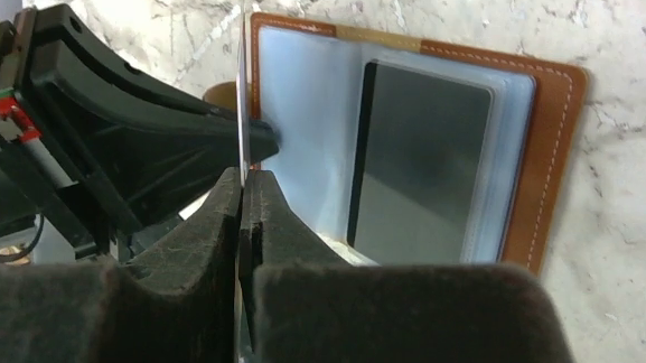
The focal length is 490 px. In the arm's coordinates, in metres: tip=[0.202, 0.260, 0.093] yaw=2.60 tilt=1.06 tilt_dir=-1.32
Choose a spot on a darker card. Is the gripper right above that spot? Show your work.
Darker card: pixel (421, 166)
Spot straight below the gripper: (395, 139)
Gap right in the image: about 0.013 m
Gap up in the image: about -0.008 m
Image right, in the arm's axes = (cos(yaw), sin(yaw)) = (cos(2.60), sin(2.60)) = (-0.857, 0.516)
Image up, in the arm's axes = (-sin(yaw), cos(yaw)) = (-0.516, -0.857)
Move = gap right * image right + gap up * image up = 0.013 * (-0.857, 0.516) + (-0.008) * (-0.516, -0.857) = (-0.007, 0.014) m
Goal = tip + move = (0.202, 0.260) + (-0.007, 0.014) = (0.195, 0.274) m
Distance to move = sqrt((-0.007)^2 + 0.014^2) = 0.016 m
Lined up (within 0.02 m)? 0.016 < 0.02, so yes
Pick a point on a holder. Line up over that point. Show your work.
Holder: pixel (560, 149)
Spot straight below the gripper: (395, 139)
Gap right in the image: about 0.058 m
Gap up in the image: about 0.007 m, ignoring height (the point only appears below the landing spot because of the viewpoint)
Image right, in the arm's axes = (cos(yaw), sin(yaw)) = (cos(2.60), sin(2.60)) = (-0.857, 0.516)
Image up, in the arm's axes = (-sin(yaw), cos(yaw)) = (-0.516, -0.857)
Move = gap right * image right + gap up * image up = 0.058 * (-0.857, 0.516) + 0.007 * (-0.516, -0.857) = (-0.053, 0.024) m
Goal = tip + move = (0.202, 0.260) + (-0.053, 0.024) = (0.149, 0.284) m
Distance to move = sqrt((-0.053)^2 + 0.024^2) = 0.058 m
Already lined up (within 0.02 m)? 0.058 >= 0.02, so no
